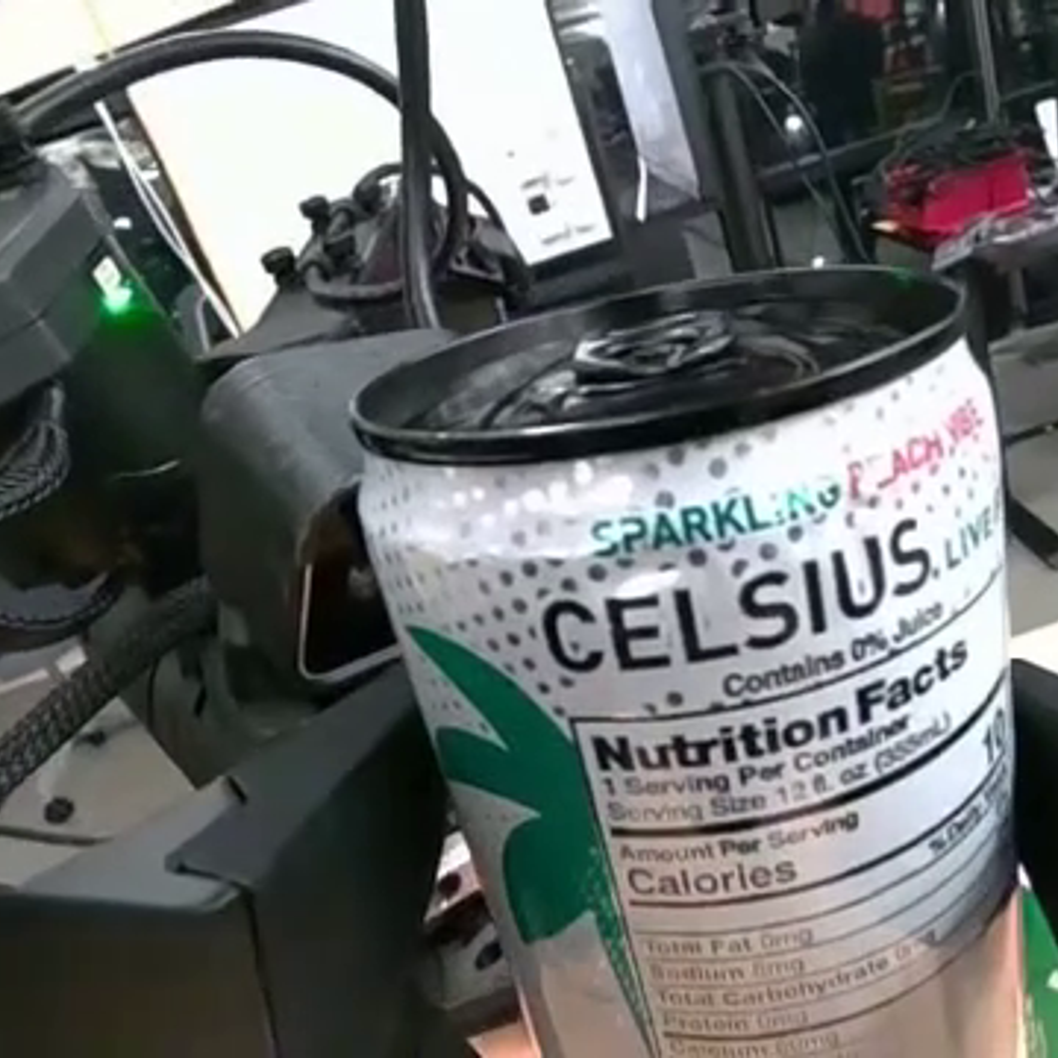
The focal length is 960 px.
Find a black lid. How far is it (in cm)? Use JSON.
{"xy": [665, 365], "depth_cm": 8.0}
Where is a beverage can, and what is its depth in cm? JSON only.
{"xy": [683, 509], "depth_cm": 6.4}
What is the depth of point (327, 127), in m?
2.678
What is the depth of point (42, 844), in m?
2.386
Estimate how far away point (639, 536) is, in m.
0.064
